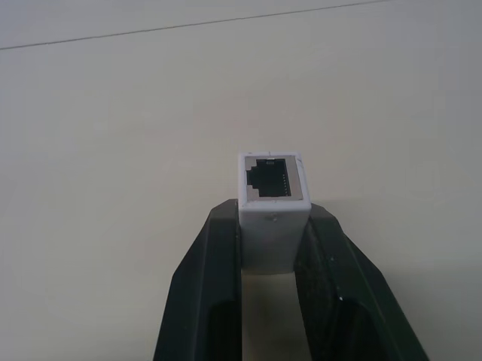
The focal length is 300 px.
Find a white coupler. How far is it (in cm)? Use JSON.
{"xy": [274, 203], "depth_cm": 7.3}
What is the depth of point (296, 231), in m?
0.079
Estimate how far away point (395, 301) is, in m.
0.060
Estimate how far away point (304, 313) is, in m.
0.076
